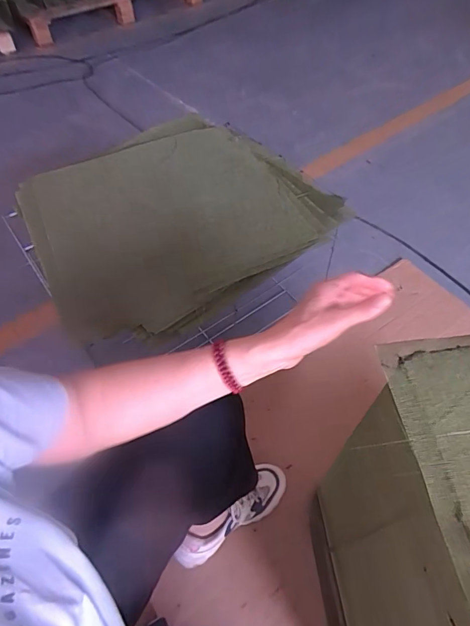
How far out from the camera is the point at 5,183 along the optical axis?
56.87 inches

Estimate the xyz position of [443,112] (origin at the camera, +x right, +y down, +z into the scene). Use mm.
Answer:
(889, -857, 1683)

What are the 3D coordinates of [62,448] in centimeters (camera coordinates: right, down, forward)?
(-17.6, 13.8, 40.1)

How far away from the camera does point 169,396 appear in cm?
39.9

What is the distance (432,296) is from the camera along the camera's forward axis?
3.691 ft

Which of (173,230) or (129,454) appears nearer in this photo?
(129,454)

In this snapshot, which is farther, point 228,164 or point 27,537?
point 228,164

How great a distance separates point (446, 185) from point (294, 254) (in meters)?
1.080

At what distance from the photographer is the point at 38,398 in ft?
1.113

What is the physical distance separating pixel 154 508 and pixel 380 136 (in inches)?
67.41

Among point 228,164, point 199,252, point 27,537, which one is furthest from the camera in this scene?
point 228,164

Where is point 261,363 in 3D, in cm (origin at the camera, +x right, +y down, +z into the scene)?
(2.6, 5.0, 38.8)

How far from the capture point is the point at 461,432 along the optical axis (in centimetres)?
34.0

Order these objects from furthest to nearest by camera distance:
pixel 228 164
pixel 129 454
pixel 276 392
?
pixel 276 392, pixel 228 164, pixel 129 454

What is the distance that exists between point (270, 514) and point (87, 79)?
2.189 m

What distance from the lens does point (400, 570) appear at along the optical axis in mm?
417

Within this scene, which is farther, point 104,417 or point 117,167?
point 117,167

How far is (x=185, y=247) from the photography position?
0.727 meters

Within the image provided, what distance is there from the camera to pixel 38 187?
0.817m

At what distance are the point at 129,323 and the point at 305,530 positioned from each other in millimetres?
545

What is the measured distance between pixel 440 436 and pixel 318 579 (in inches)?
22.46

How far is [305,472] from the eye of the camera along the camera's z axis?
2.834 ft

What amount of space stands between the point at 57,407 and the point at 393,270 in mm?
1069
